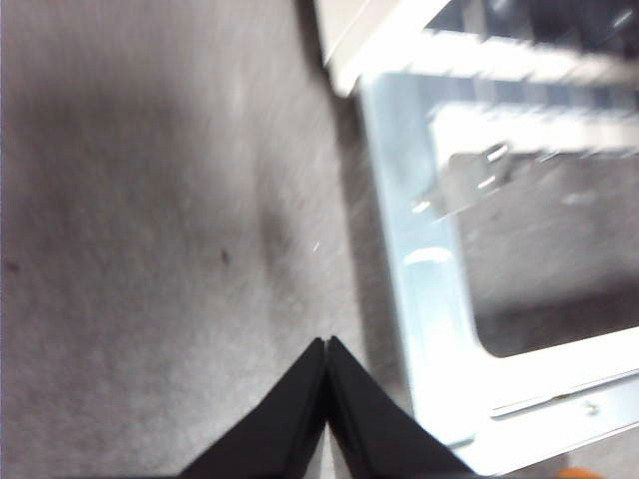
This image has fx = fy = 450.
Distance of the spot at pixel column 59, row 61 from camera < 2.9 inches?
a. Yes b. No
b
How much distance separates the camera from the spot at pixel column 120, row 81?
a. 7.4 inches b. 15.9 inches
a
So which is further, the spot at pixel column 225, row 185 or the spot at pixel column 504, row 265?
a. the spot at pixel column 504, row 265 b. the spot at pixel column 225, row 185
a
Tell me the distance from the viewpoint to the spot at pixel column 261, row 298.
a. 4.5 inches b. 7.6 inches c. 12.7 inches
b
What distance separates the spot at pixel column 59, row 61 from the spot at pixel column 222, row 174?
a. 5.0 inches b. 3.0 inches
b
Report the point-to-point distance between the spot at pixel column 120, row 81 and the spot at pixel column 261, row 298.
a. 15.8 inches b. 4.2 inches c. 8.2 inches
b
Can you estimate how far the spot at pixel column 504, row 265 is from the spot at pixel column 434, row 117?
a. 3.7 inches b. 7.8 inches c. 16.4 inches d. 34.5 inches
a
Tell me the distance from the viewpoint to the spot at pixel column 434, row 117.
a. 14.0 inches b. 7.8 inches
b
